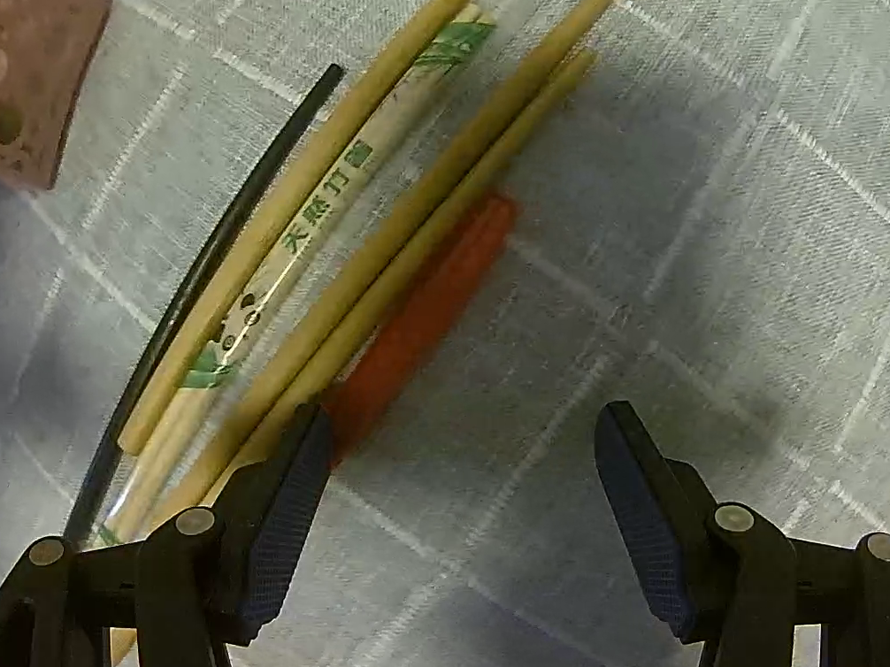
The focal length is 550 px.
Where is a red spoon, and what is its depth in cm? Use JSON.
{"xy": [436, 290], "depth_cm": 12.4}
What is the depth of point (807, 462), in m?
0.12
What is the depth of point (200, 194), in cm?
13.3
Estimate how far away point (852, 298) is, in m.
0.12
